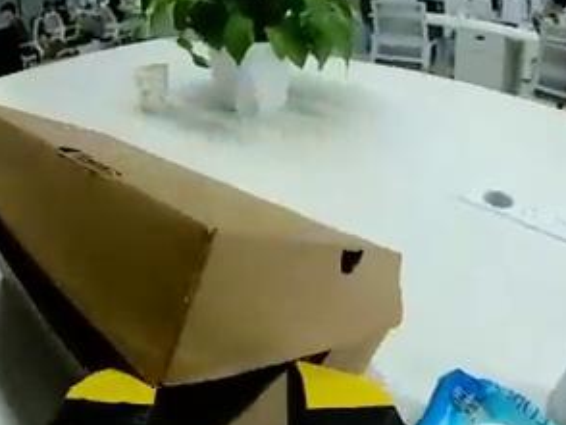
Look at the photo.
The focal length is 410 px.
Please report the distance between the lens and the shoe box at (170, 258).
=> around 8.4 cm
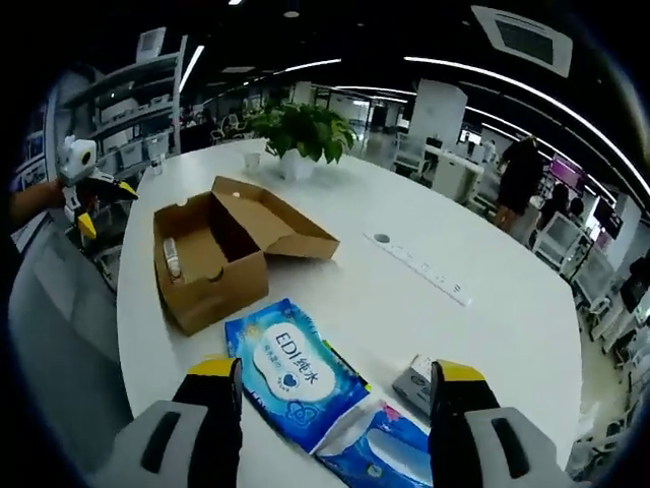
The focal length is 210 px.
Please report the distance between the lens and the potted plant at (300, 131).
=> around 60.2 cm
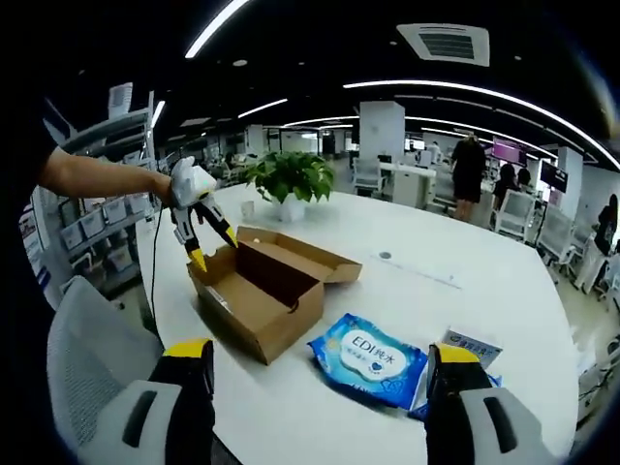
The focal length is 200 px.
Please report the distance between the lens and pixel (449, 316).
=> around 36.5 cm
